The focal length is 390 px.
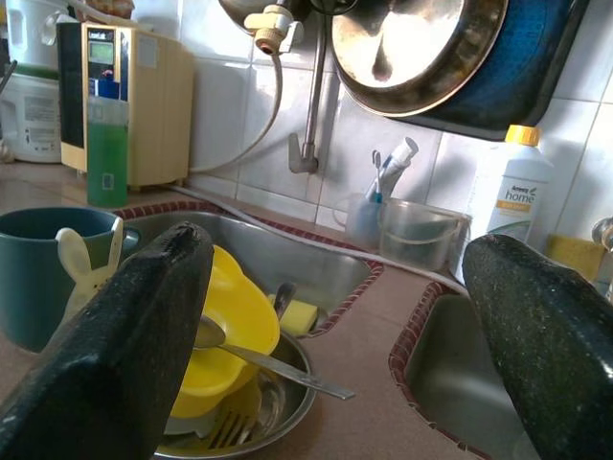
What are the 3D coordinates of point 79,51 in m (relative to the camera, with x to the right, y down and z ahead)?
(-0.426, -0.320, 0.709)

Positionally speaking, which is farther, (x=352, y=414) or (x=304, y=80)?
(x=304, y=80)

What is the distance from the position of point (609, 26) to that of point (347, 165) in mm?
408

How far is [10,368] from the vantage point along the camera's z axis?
26.7cm

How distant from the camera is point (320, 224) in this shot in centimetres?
73.9

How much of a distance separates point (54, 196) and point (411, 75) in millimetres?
611

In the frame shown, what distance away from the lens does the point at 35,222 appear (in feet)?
0.961

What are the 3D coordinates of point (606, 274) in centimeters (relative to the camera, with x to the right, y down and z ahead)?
(41.2, 7.1, 52.4)

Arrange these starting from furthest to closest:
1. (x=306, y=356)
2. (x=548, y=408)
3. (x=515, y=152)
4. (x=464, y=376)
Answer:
1. (x=464, y=376)
2. (x=515, y=152)
3. (x=306, y=356)
4. (x=548, y=408)

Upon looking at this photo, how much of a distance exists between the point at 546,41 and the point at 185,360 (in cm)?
59.0

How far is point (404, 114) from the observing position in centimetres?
59.2

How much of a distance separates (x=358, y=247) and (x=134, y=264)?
58.2 centimetres

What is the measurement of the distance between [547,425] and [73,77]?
0.884 m

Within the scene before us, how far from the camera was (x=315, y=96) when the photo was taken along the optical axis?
2.194ft

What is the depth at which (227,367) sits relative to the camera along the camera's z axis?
0.726 feet

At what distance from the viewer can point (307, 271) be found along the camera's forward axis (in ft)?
2.184

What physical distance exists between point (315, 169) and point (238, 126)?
19.6 centimetres

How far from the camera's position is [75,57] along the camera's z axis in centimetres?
72.0

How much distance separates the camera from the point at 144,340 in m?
0.061

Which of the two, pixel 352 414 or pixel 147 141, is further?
pixel 147 141

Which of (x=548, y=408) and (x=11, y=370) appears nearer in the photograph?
(x=548, y=408)

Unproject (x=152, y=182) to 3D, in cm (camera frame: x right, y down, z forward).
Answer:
(-30.0, -7.9, 74.1)

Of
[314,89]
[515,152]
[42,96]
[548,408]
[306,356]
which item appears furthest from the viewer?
[42,96]
